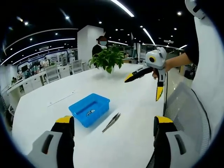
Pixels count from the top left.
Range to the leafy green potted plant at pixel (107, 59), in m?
0.663
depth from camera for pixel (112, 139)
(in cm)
20.2
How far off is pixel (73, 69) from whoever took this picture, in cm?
259.4
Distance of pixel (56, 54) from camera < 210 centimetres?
no
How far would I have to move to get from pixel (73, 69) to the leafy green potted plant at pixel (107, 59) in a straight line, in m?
2.488
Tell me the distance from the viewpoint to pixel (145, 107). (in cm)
34.5
